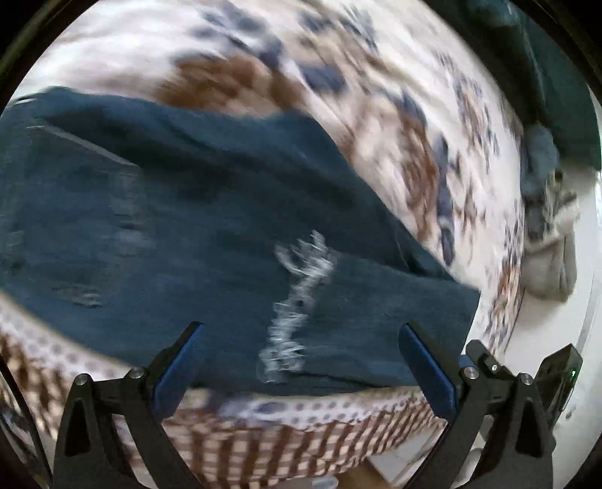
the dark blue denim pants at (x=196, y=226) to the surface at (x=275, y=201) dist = 6 centimetres
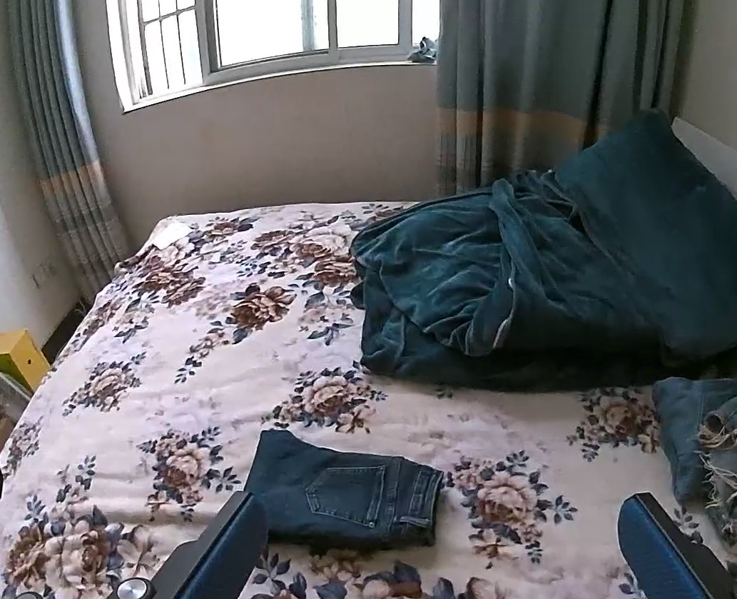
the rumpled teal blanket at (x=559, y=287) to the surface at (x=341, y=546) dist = 62 centimetres
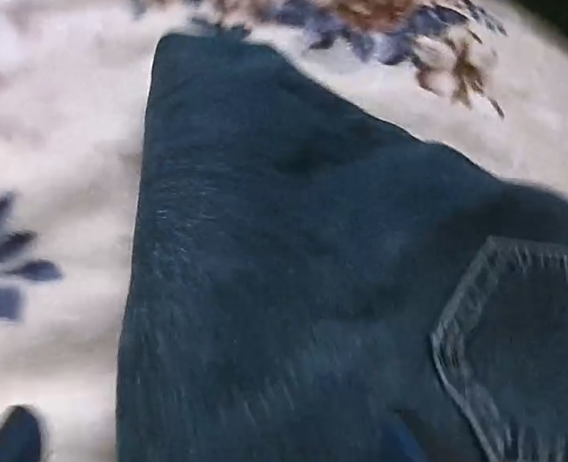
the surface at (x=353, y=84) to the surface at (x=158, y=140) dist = 11 centimetres
